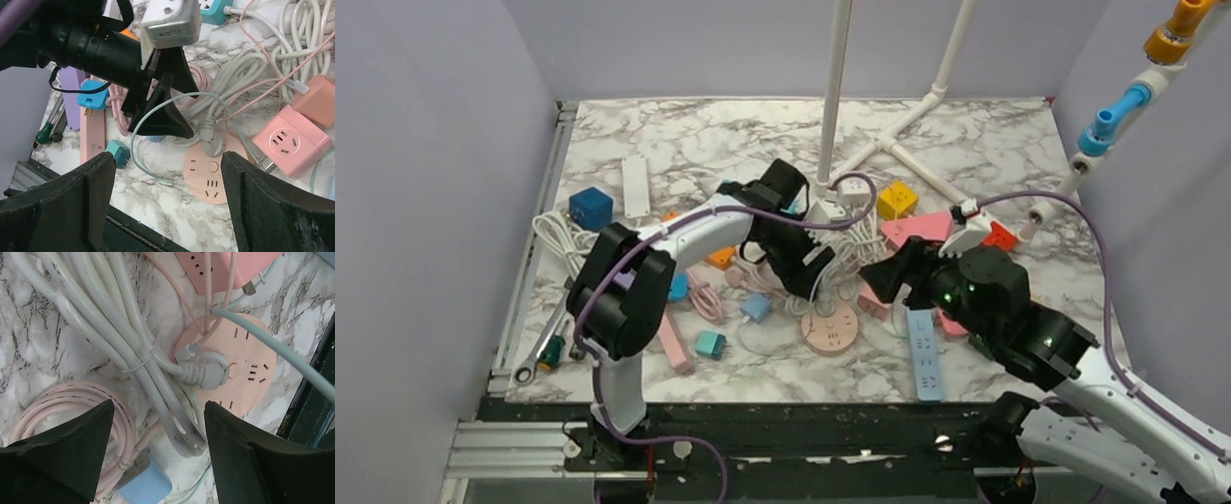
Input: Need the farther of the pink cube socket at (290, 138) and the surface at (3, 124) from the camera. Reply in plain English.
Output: Of the pair the pink cube socket at (290, 138) and the surface at (3, 124), the one farther out is the surface at (3, 124).
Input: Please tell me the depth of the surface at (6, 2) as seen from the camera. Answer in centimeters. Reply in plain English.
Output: From the look of it, the surface at (6, 2) is 21.9 cm from the camera.
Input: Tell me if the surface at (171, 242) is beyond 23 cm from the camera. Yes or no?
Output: Yes.
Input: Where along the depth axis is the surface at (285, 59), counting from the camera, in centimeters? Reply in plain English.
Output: Looking through the camera, the surface at (285, 59) is about 30.4 cm away.
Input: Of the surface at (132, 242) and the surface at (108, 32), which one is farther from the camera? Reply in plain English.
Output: As for the surface at (108, 32) and the surface at (132, 242), the farther away is the surface at (132, 242).
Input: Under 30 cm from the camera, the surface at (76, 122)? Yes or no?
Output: No.
